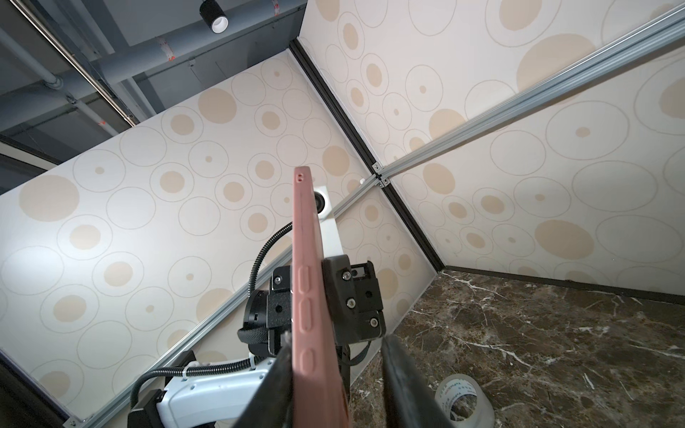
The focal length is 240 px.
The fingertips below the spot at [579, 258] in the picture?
yes
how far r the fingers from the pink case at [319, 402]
2.5 centimeters
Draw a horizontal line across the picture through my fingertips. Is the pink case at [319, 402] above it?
no
